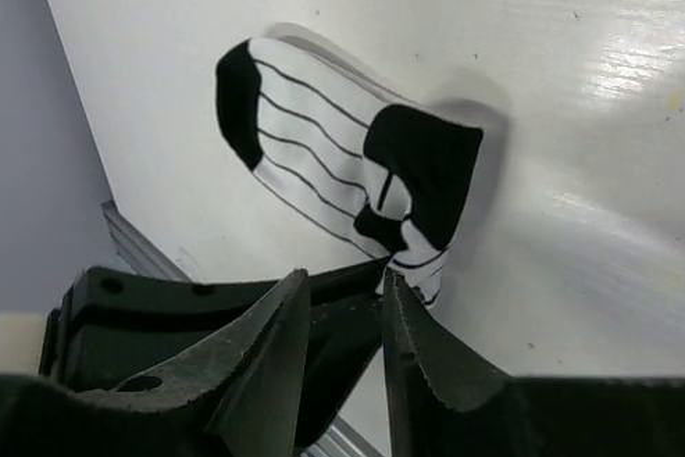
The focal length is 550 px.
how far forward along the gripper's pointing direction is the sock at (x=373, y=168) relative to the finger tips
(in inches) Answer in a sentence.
The remaining forward travel before the fingers are even with the sock at (x=373, y=168) is 2.7 inches.

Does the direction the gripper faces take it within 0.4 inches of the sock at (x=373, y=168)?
no

